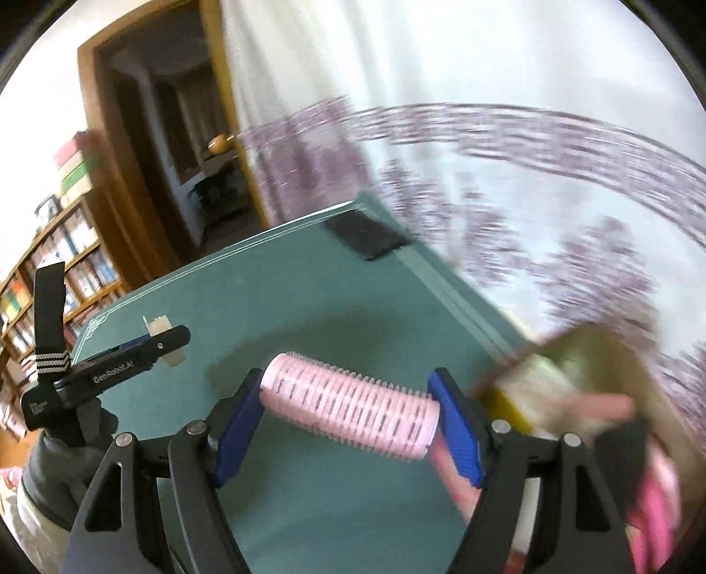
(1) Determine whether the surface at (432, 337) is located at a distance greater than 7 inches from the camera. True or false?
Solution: True
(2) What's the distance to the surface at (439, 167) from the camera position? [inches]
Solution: 10.2 inches
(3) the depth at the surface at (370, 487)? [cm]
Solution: 17.3 centimetres
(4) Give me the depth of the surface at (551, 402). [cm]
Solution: 14.2 centimetres
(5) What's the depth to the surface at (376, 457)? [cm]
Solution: 19.2 centimetres
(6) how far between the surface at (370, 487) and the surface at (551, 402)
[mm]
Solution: 149 millimetres
